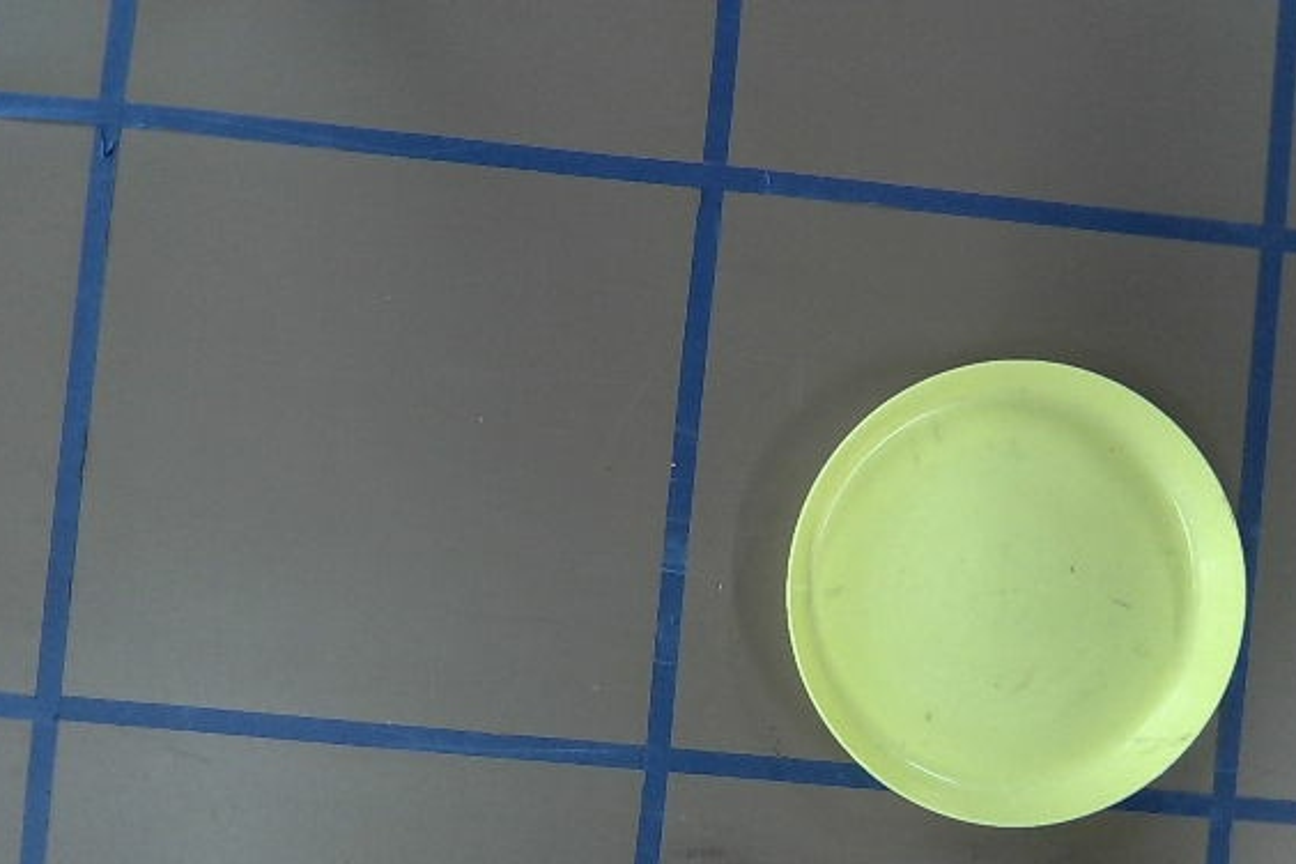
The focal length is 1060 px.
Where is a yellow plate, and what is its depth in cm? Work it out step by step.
Pixel: (1016, 557)
Edge pixels: (1015, 361), (1015, 823)
Apparent size = 823 - 361 = 462 px
True size ≈ 18.3 cm
Distance from the camera = focal length * true size / apparent size = 1060 * 18.3 / 462 = 42.0 cm
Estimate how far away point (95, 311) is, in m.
0.418
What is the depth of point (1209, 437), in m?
0.438
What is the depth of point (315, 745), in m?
0.424
